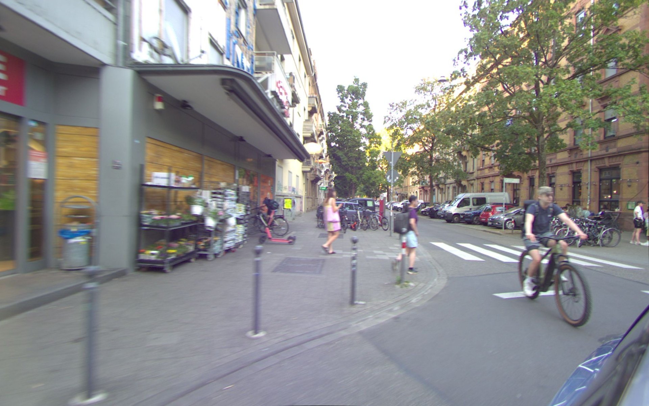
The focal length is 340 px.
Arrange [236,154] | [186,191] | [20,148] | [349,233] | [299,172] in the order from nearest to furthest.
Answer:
[20,148]
[186,191]
[236,154]
[349,233]
[299,172]

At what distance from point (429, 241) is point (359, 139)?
56.7 feet

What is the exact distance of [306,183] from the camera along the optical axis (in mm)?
35159

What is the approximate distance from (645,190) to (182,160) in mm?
23051

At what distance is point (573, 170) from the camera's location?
2363 cm

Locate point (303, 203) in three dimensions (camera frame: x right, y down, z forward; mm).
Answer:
(-1655, 366, 32347)

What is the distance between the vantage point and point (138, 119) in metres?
6.02

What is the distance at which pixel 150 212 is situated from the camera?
6.10 meters

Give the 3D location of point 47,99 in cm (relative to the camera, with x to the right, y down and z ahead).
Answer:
(-444, -157, 547)

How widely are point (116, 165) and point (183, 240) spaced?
207 centimetres

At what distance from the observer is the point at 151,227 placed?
6256 mm

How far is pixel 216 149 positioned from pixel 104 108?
168 inches

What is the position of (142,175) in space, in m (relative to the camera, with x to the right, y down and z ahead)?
(-3.21, -0.42, 6.08)

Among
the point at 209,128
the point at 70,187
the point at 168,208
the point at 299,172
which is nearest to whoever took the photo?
the point at 70,187

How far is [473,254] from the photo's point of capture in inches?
380

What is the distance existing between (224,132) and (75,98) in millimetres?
5007

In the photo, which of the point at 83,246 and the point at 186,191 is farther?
the point at 186,191

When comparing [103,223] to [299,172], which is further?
[299,172]

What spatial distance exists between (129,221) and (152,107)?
87.1 inches

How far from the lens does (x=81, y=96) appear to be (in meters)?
5.71

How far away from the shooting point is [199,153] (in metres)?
8.79

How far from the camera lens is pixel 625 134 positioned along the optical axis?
19.3 m

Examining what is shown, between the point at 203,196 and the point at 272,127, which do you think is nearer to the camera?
the point at 203,196
